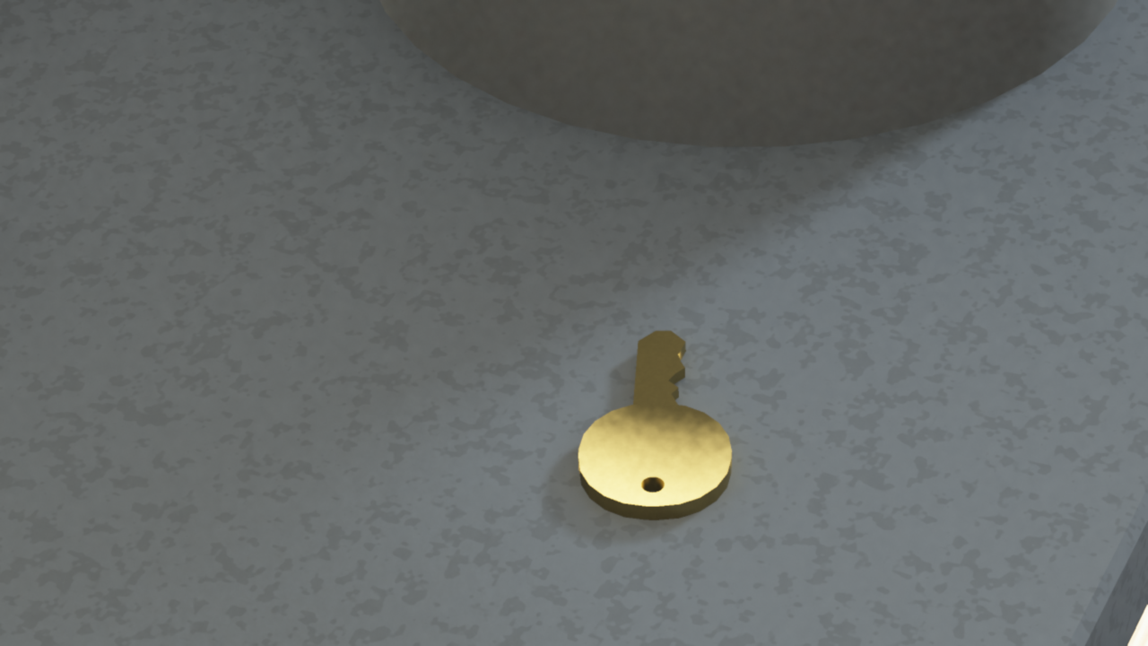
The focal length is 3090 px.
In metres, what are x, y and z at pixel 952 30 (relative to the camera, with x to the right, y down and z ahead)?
(0.072, -0.056, 0.589)

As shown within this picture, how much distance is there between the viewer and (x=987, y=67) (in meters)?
0.600

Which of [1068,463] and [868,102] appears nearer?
[1068,463]

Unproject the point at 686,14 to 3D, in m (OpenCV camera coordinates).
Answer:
(0.021, -0.058, 0.578)

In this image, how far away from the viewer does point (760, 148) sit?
597 mm

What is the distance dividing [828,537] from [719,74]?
4.39 inches

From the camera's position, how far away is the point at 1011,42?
23.64 inches

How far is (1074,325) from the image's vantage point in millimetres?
553

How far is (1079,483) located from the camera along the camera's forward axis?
521 mm

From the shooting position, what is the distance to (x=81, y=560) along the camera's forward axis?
1.693ft

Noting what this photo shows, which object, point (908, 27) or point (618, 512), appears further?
point (908, 27)

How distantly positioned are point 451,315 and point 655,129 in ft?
0.209

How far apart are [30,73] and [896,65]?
0.176 meters

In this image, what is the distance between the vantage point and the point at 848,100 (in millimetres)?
592

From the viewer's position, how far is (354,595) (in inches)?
19.96

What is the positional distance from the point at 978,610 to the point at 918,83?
0.435 feet

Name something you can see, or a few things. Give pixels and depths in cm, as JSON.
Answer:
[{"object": "key", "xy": [656, 444], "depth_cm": 52.8}]

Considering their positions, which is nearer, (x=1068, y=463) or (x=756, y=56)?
(x=1068, y=463)
